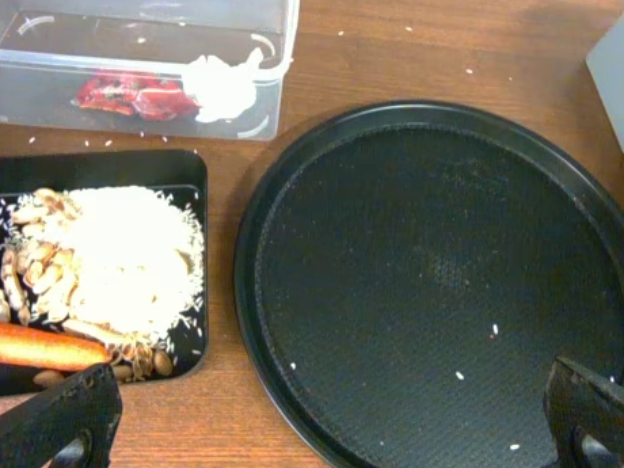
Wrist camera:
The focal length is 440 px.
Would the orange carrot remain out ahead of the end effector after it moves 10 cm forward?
Yep.

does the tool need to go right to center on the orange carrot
Nope.

